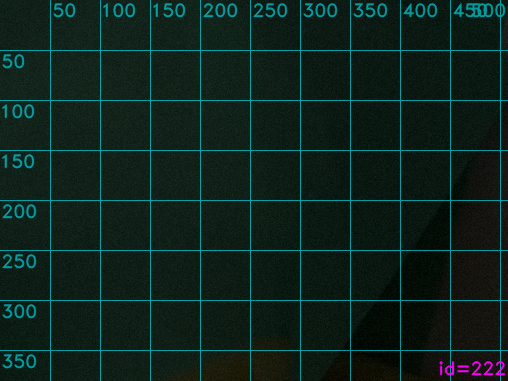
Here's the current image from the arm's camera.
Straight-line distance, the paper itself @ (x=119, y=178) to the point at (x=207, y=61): three centimetres.
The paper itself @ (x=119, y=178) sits ten centimetres from the camera.
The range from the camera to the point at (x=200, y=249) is ten centimetres.
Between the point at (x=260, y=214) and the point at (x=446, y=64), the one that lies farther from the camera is the point at (x=260, y=214).
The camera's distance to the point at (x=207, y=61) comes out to eight centimetres.
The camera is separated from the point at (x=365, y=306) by eight centimetres.
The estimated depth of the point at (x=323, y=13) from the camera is seven centimetres.
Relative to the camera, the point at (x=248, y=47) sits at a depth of eight centimetres.
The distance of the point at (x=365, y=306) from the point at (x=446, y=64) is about three centimetres.
